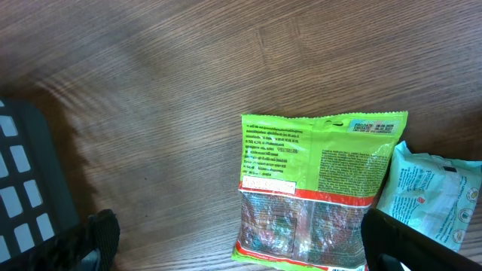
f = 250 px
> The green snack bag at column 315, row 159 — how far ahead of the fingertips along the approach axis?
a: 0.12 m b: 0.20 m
a: 0.12 m
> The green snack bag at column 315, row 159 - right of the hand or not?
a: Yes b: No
a: Yes
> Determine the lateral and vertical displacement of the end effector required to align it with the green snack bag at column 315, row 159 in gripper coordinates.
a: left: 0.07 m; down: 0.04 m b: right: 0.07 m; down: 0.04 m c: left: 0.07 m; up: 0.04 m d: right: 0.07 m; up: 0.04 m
b: right: 0.07 m; down: 0.04 m
